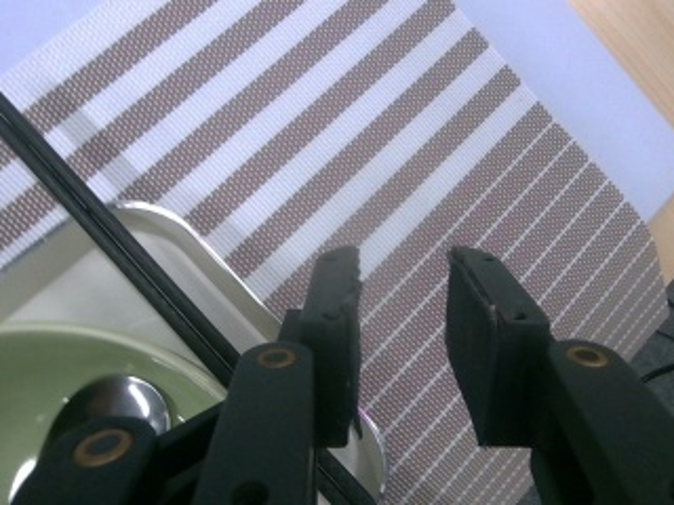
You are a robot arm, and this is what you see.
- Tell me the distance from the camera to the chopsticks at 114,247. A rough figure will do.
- 15cm
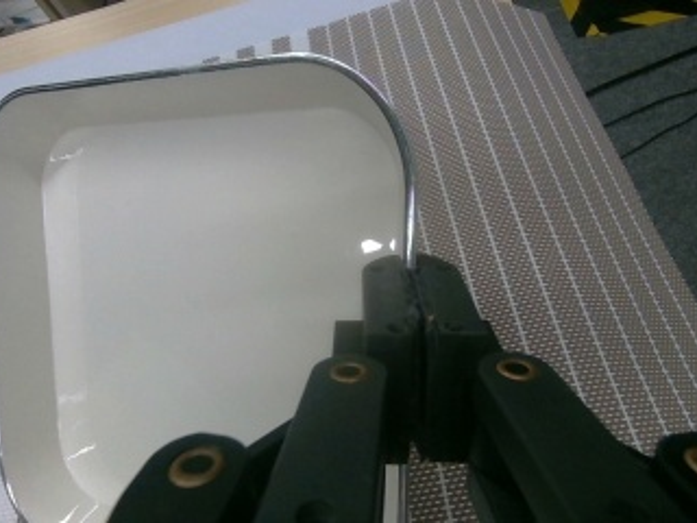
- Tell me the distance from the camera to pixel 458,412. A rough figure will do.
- 8cm
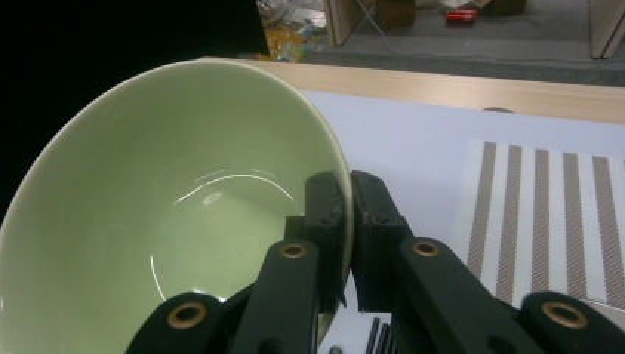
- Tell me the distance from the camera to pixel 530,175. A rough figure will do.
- 30cm
